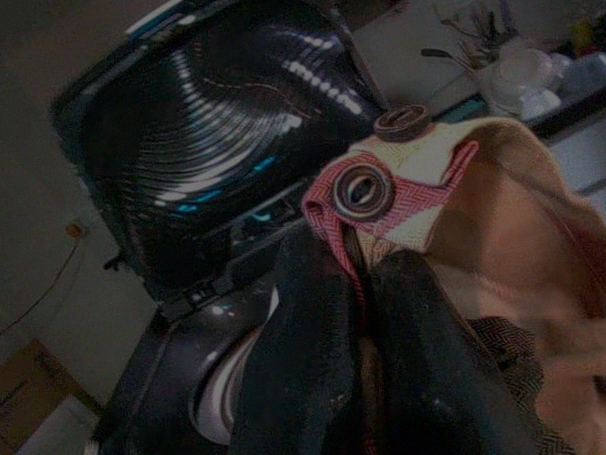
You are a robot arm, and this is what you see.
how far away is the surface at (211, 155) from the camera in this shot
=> approx. 714mm
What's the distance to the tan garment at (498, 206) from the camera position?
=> approx. 107mm
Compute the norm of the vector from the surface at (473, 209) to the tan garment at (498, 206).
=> approx. 6mm
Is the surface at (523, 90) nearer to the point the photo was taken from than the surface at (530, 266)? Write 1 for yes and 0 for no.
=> 0
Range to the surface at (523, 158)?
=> approx. 99mm
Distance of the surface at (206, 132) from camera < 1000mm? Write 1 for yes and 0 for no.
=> 1
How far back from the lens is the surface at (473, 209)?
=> approx. 106mm
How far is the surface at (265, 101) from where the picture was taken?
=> approx. 697mm
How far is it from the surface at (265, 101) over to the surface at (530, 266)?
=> approx. 630mm
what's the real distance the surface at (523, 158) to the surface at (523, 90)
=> approx. 1312mm
